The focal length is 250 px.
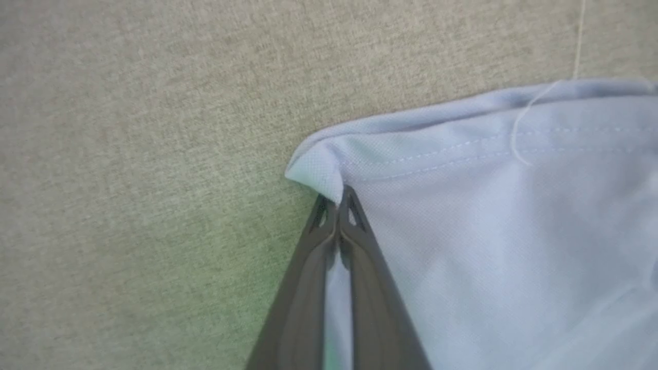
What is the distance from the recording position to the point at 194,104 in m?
0.095

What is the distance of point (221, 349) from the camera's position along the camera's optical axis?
0.102 metres

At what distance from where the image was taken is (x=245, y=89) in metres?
0.095

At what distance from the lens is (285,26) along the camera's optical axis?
0.094 metres

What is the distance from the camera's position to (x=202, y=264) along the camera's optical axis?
9.9cm

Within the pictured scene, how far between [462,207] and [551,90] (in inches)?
2.32

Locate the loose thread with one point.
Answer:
[514, 133]

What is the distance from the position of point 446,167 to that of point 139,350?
0.147 m

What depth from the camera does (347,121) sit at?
0.322ft

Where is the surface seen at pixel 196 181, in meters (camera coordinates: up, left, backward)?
(-0.002, 0.050, -0.097)

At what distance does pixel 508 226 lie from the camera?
0.100 meters

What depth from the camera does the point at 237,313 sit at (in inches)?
3.99

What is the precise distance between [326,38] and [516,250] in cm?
11.2

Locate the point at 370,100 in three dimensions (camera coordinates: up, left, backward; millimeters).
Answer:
(29, -17, -99)
